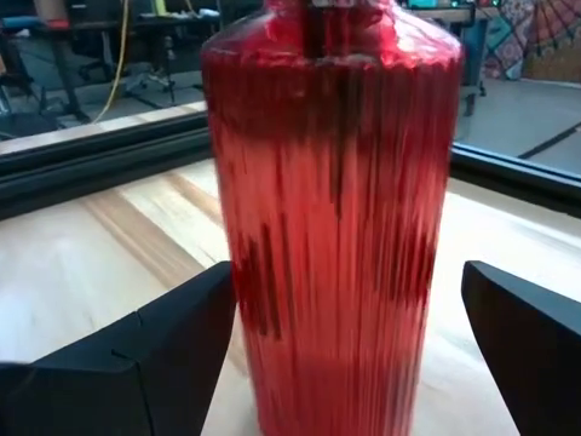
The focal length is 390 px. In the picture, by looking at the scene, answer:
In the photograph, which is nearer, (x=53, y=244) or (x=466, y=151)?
(x=53, y=244)

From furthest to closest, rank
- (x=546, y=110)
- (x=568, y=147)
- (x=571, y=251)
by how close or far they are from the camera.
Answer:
(x=546, y=110)
(x=568, y=147)
(x=571, y=251)

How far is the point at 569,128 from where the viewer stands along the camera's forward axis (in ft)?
8.916

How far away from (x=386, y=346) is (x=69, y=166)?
0.272 metres

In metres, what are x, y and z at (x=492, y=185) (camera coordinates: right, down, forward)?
(0.138, -0.022, 0.257)

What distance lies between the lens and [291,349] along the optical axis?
3.57 inches

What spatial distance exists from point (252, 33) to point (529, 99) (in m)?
4.112

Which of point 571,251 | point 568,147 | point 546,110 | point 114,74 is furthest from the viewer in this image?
point 114,74

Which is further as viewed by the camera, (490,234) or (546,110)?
(546,110)

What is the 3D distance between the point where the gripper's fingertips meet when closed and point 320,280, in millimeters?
32

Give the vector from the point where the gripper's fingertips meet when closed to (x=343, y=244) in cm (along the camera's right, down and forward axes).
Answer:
(-0.9, -1.2, -3.3)

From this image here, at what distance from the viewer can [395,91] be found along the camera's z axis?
6.3 centimetres

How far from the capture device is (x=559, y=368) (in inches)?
2.71

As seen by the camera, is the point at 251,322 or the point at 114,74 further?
the point at 114,74

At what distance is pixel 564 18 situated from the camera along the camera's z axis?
3.466 metres

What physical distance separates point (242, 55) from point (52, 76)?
4360 mm

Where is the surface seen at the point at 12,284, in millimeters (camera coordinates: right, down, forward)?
(-135, 32, 203)

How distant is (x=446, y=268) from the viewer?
0.192 meters

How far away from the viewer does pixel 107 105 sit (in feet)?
11.887

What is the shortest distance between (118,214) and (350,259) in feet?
0.721

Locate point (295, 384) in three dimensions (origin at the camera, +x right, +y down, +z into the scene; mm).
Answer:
(2, 40, 95)

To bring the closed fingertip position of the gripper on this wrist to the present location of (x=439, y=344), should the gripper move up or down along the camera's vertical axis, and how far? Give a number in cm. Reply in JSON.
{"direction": "down", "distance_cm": 3.2}

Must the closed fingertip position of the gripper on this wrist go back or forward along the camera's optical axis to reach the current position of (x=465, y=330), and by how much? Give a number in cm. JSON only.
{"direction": "forward", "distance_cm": 4.8}

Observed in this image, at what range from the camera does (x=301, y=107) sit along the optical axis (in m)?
0.064

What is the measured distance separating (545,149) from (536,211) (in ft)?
8.865

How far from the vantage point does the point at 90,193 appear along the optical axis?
289 millimetres

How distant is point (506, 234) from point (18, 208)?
0.300 metres
